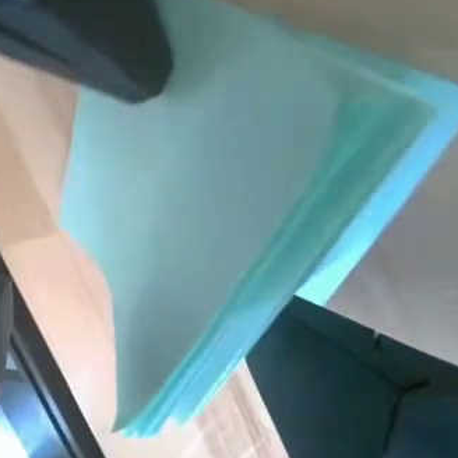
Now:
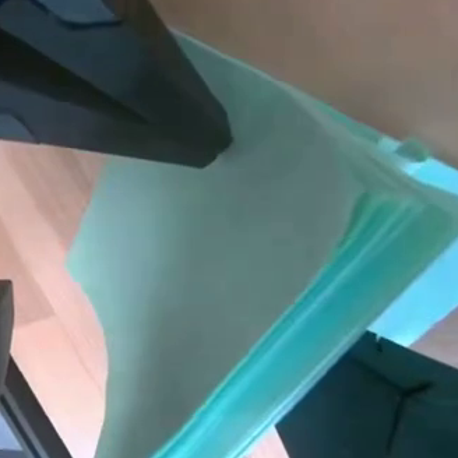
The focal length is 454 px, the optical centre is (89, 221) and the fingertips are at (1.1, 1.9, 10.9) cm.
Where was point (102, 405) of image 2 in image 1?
[106, 340]
